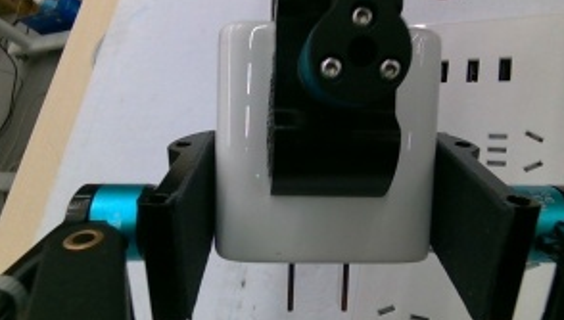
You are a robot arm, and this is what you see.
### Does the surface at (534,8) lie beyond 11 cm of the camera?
yes

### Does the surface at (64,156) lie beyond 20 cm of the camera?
yes

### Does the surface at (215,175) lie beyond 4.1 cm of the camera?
yes

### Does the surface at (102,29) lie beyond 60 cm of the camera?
no

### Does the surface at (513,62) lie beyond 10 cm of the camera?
yes

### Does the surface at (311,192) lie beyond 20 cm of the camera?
no

